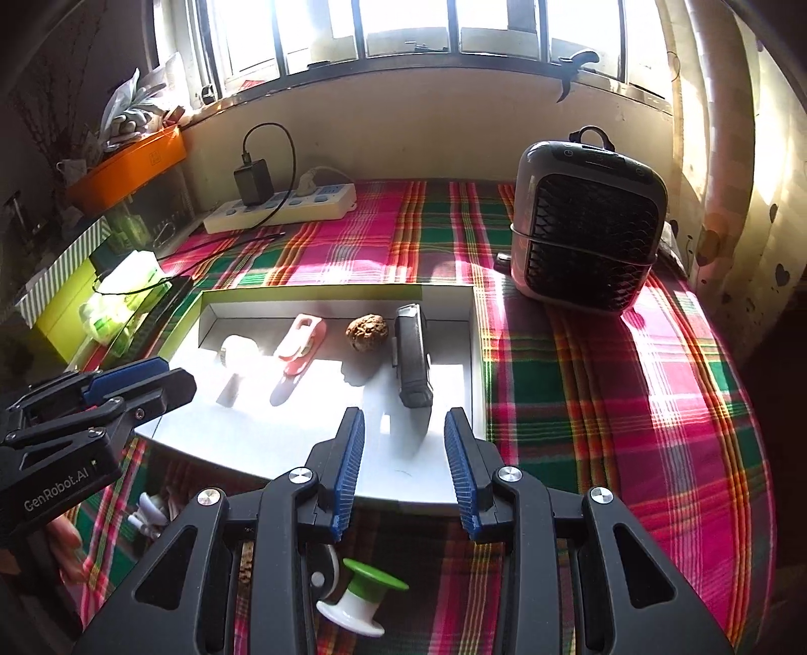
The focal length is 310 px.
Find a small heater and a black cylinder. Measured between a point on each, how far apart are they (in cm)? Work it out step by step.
Small heater: pixel (588, 224), depth ≈ 17.3 cm
Black cylinder: pixel (412, 361), depth ≈ 18.2 cm
Difference across the image ≈ 15.0 cm
Depth difference = 18.2 − 17.3 = 0.9 cm
Distance = √(difference across the image² + depth difference²) = √(15.0² + 0.9²) = 15.0 cm
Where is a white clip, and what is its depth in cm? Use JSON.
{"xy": [237, 350], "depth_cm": 20.1}
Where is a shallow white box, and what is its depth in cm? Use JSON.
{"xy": [283, 444], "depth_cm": 17.8}
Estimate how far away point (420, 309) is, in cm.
23.0
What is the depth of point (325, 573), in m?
0.108
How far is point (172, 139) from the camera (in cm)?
35.1
